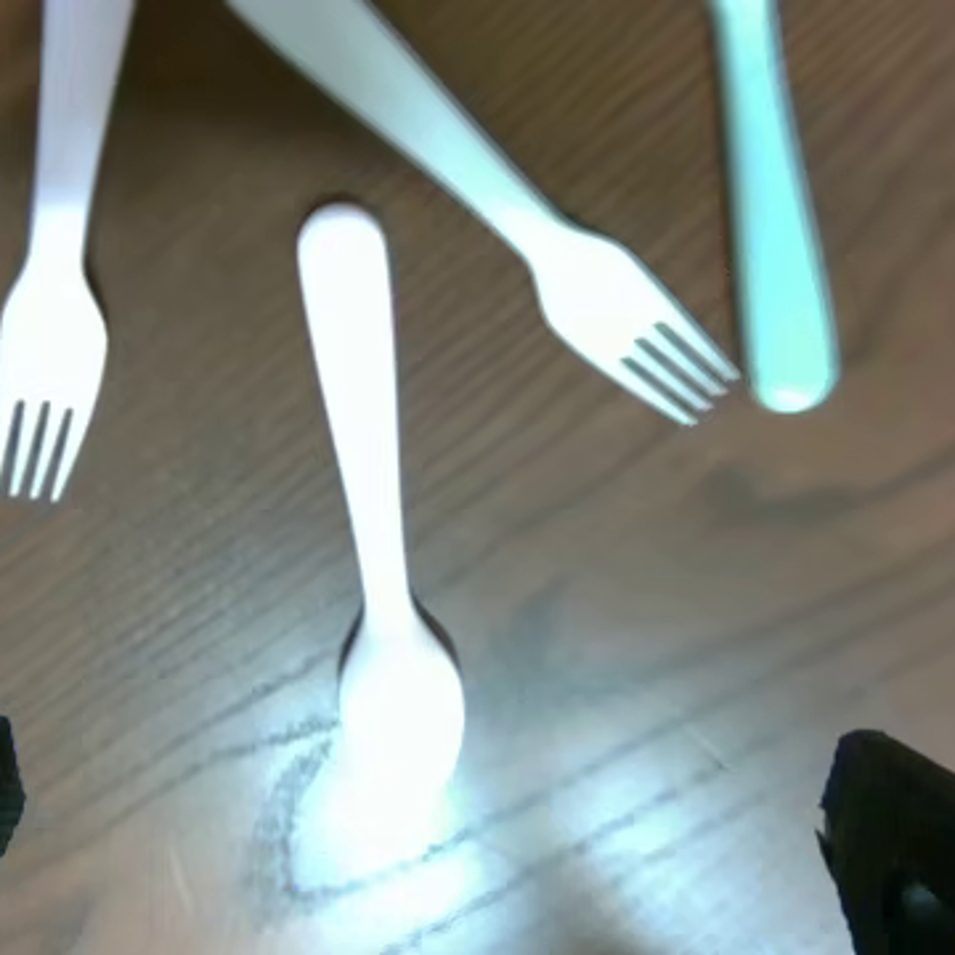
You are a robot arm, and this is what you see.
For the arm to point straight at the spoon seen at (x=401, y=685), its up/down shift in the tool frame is 0.082 m down.
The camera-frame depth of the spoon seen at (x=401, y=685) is 0.240 m.
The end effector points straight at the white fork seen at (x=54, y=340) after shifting 0.092 m to the left and 0.011 m up.
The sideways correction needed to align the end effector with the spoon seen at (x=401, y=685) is 0.004 m to the left.
